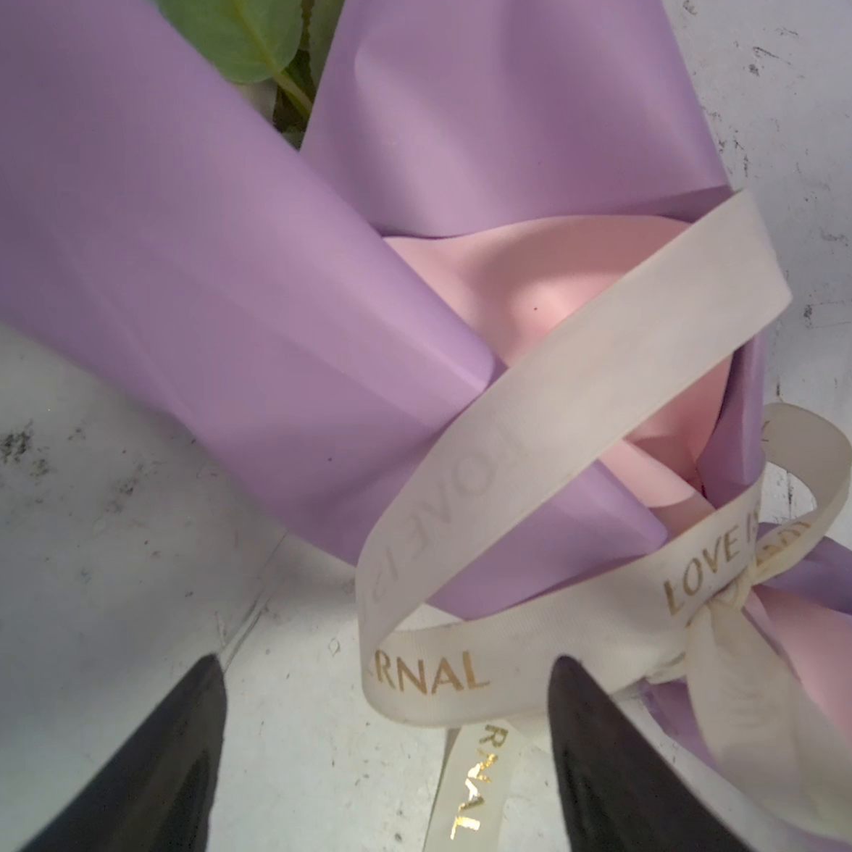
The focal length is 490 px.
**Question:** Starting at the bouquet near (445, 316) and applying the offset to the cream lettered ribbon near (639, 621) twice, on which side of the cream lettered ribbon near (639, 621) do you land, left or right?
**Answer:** Right

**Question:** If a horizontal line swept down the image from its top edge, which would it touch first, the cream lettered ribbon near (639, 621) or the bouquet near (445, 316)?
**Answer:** The bouquet

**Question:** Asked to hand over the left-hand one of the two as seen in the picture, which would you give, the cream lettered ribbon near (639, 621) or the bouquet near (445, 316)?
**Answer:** The bouquet

